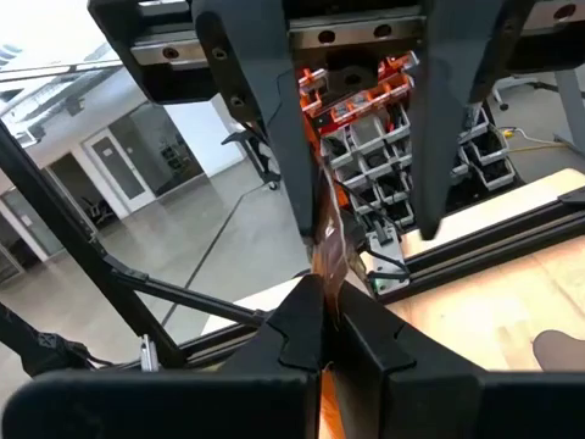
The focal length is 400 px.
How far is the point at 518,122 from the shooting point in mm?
2928

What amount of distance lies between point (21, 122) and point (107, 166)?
1.149 meters

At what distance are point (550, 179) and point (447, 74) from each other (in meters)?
0.663

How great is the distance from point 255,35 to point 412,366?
107 mm

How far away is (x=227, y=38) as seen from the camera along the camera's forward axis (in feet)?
0.431

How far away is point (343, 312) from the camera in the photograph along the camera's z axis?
8.2cm

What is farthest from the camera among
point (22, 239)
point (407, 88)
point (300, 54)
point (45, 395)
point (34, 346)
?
point (22, 239)

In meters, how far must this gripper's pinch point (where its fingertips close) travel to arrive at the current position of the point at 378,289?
0.522

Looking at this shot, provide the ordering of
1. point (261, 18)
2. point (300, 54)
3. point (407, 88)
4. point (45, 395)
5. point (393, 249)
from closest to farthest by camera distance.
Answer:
point (45, 395) → point (261, 18) → point (300, 54) → point (393, 249) → point (407, 88)

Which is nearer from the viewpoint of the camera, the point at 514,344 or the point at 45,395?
the point at 45,395

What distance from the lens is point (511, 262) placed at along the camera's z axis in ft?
1.812

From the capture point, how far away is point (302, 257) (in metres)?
2.767

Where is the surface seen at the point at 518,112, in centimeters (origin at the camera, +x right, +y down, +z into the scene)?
(174.3, -82.3, 307.9)

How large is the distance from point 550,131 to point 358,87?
9.687 ft

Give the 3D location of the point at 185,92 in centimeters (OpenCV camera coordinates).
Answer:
(-4.9, -5.8, 17.9)

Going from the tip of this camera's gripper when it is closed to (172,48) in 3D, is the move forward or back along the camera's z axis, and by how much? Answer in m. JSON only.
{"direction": "forward", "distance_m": 0.044}

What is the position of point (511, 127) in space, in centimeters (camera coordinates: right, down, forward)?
(160.1, -67.4, 292.2)

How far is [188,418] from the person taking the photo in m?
0.036

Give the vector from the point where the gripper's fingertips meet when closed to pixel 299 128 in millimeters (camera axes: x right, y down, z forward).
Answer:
(-6, -47, 11)

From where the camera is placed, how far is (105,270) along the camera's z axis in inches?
24.94

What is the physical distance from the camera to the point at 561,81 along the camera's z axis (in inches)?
82.76

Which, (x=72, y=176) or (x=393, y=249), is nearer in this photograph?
(x=393, y=249)

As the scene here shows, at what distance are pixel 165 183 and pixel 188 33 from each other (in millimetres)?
5815

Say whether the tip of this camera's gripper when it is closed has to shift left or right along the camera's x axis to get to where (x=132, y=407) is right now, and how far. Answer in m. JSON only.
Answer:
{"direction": "left", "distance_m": 0.022}

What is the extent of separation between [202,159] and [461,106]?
5716 mm

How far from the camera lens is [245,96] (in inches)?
6.15
